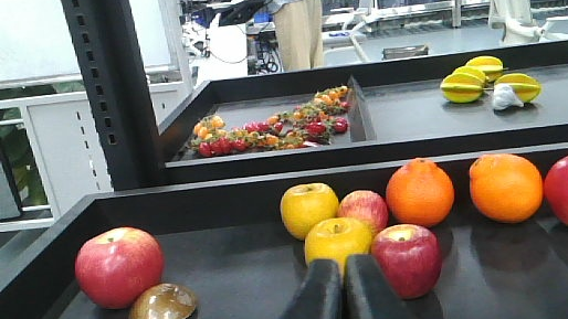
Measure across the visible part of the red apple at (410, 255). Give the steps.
Real size ≈ 8.2 cm
Edge pixels: (392, 225), (431, 289)
Size in the image = √((431 − 392)² + (289 − 225)²) = 75 px
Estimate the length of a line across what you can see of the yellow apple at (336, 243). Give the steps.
Real size ≈ 7.6 cm
Edge pixels: (307, 235), (368, 252)
Size in the image = √((368 − 307)² + (252 − 235)²) = 63 px
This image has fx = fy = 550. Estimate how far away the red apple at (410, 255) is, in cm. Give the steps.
Distance from the camera = focal length × real size / size in the image = 550 × 8.2 / 75 = 60.1 cm
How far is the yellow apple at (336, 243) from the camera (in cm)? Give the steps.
Distance from the camera = focal length × real size / size in the image = 550 × 7.6 / 63 = 66.3 cm
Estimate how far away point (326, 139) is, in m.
1.173
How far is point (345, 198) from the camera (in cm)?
75.2
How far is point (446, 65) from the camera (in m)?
1.574
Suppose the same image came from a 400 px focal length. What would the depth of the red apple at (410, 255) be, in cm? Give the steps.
Distance from the camera = focal length × real size / size in the image = 400 × 8.2 / 75 = 43.7 cm
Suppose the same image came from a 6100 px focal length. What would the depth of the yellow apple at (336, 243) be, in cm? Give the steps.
Distance from the camera = focal length × real size / size in the image = 6100 × 7.6 / 63 = 735.9 cm
